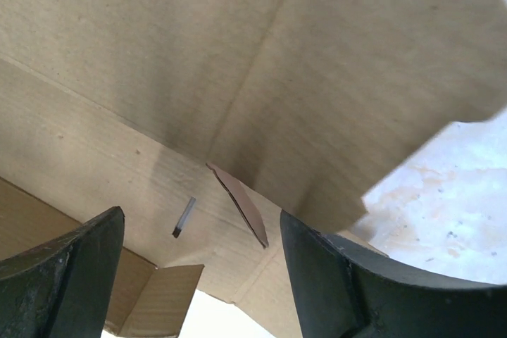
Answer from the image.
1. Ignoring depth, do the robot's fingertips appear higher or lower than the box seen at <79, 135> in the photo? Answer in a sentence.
The robot's fingertips are lower in the photo.
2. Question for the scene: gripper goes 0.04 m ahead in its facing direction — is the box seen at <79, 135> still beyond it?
yes
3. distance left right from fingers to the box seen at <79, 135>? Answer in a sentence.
The lateral shift required before the jaws line up with the box seen at <79, 135> is 7.2 cm left.
